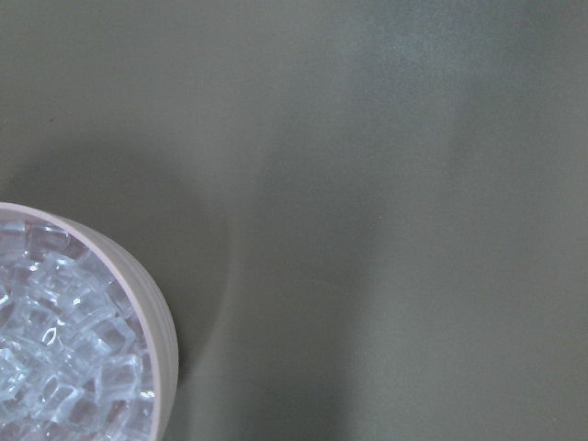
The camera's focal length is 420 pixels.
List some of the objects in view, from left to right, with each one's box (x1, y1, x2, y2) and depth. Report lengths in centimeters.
- white round bowl: [0, 202, 178, 441]; 23.6 cm
- clear plastic cube: [0, 220, 28, 266]; 26.8 cm
- clear plastic cube: [26, 374, 83, 424]; 26.3 cm
- clear plastic cube: [96, 355, 142, 401]; 26.4 cm
- clear plastic cube: [123, 397, 153, 439]; 26.1 cm

